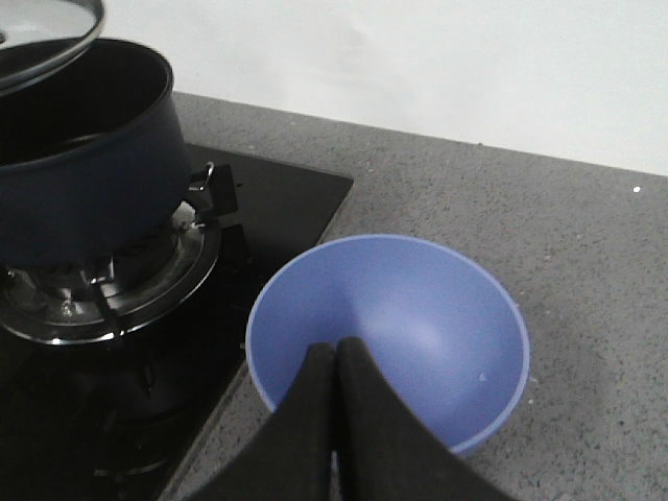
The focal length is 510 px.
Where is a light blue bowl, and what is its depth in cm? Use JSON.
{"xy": [442, 328], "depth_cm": 33.3}
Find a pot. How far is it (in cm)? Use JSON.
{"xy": [96, 169], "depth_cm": 28.8}
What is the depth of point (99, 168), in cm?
28.9
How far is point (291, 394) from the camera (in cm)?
8.9
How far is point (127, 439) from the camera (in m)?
0.30
